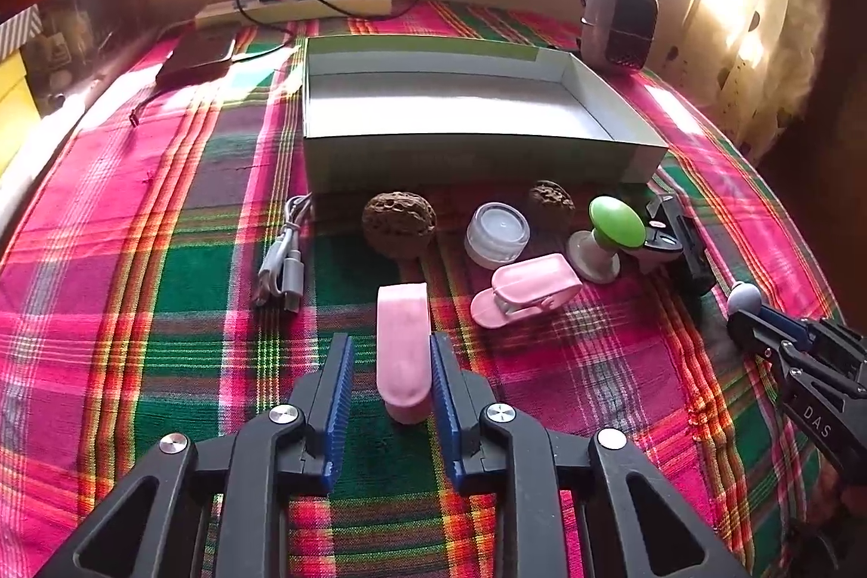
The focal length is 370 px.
Direction check: does moving the open grey-and-green cardboard box at (473, 154) to the green-capped white knob mean going left or right in the image? -> right
To end up at the green-capped white knob, should the large brown pitted walnut at (399, 223) be nudged left or right? -> right
I'm curious, is the large brown pitted walnut at (399, 223) wider than 6 cm? (yes/no) -> no
To get to the large brown pitted walnut at (399, 223) in this view, which way must the smaller walnut at (551, 200) slide, left or right? -> left
